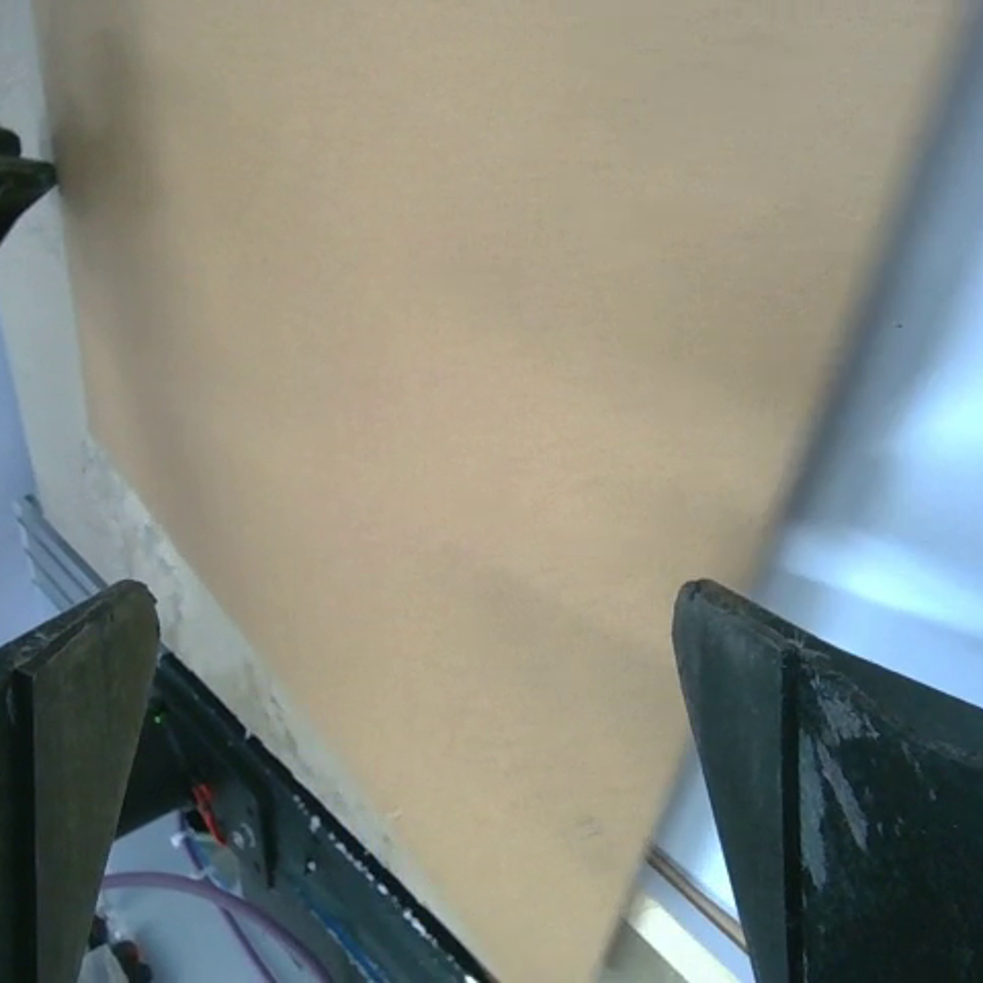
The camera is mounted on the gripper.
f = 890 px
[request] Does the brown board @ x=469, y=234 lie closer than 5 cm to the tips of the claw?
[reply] nope
